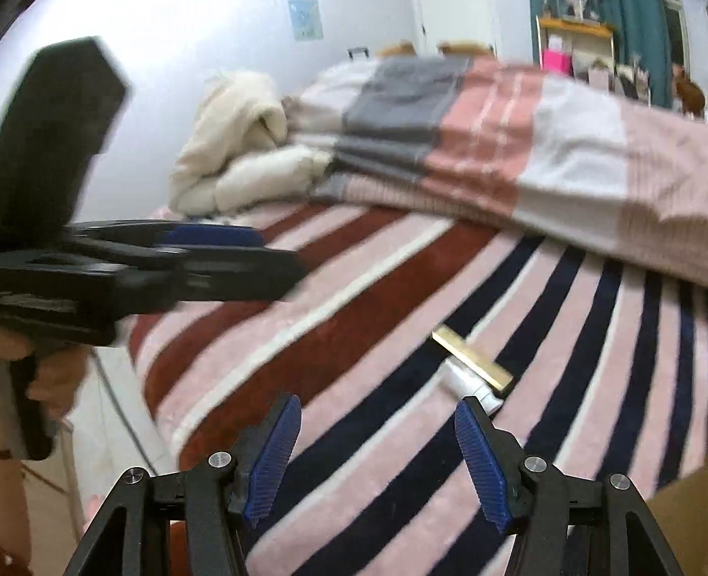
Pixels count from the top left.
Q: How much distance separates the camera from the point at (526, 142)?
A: around 386 mm
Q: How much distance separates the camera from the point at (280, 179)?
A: around 571 mm
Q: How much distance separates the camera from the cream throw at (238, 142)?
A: around 608 mm
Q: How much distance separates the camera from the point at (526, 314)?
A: around 304 mm
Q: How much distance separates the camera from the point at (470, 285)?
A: around 354 mm
